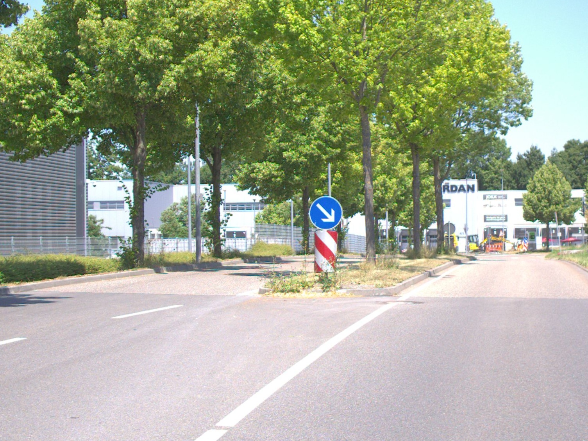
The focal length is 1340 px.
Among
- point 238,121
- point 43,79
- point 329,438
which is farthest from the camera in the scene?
point 238,121

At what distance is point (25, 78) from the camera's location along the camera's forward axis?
32035 millimetres

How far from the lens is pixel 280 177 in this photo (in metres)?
60.2

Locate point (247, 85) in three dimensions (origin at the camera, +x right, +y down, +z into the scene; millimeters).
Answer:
(-1193, -3466, 34650)

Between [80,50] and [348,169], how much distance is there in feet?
124

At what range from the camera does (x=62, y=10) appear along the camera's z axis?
3297 cm

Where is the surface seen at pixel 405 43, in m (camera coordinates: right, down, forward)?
(2.44, -3.84, 29.17)

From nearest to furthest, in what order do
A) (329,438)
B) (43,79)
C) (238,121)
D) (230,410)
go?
(329,438), (230,410), (43,79), (238,121)

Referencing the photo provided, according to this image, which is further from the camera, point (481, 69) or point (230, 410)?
point (481, 69)

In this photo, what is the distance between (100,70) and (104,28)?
6.59 feet

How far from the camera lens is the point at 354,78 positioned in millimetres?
30376

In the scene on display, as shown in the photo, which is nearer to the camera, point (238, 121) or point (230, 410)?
point (230, 410)

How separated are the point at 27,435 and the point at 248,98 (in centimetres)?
2699

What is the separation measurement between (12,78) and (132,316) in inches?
643

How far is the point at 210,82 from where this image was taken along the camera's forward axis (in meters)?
33.0

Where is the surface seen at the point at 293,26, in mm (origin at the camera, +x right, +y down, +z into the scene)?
(-19, -4178, 28969)

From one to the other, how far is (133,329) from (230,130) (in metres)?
26.4

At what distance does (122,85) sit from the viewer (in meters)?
31.4

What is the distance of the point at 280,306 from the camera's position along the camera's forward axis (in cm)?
1990

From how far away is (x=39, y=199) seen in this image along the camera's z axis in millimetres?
58347

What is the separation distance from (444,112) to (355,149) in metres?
19.3

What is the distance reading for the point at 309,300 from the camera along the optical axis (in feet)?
71.1
